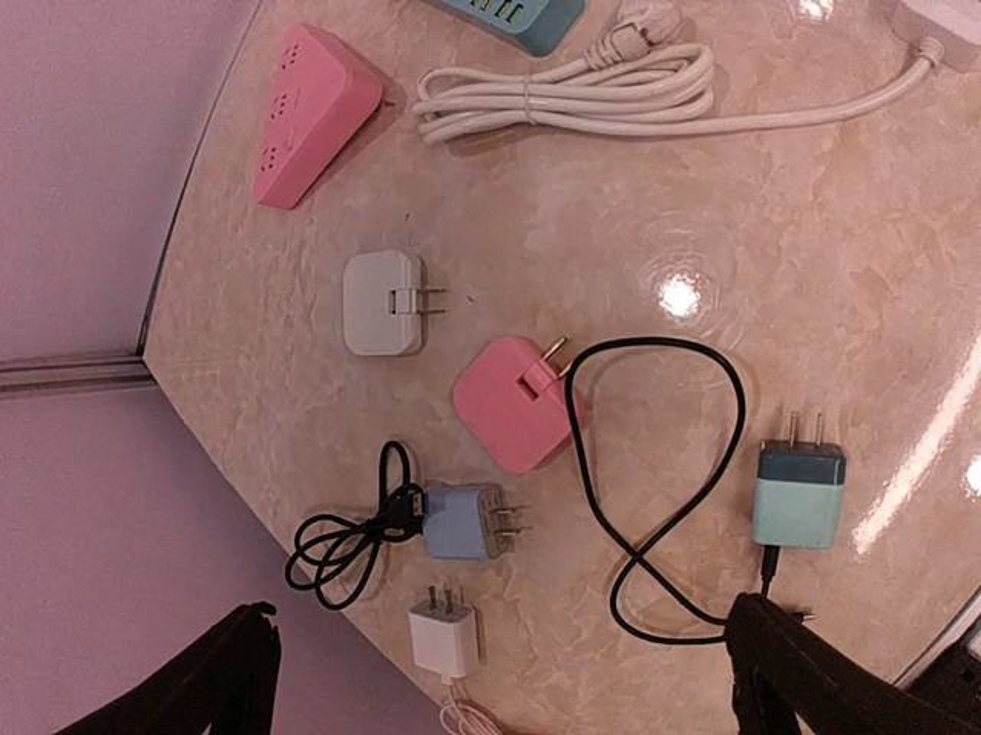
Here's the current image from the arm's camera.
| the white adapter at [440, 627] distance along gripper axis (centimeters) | 15 |
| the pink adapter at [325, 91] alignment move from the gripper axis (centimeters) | 11 to the left, then 11 up |
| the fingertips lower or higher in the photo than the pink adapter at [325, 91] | lower |
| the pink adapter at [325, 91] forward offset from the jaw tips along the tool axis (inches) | 12 |
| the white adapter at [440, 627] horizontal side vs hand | left |
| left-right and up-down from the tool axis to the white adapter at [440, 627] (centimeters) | 3 to the left, then 19 down |
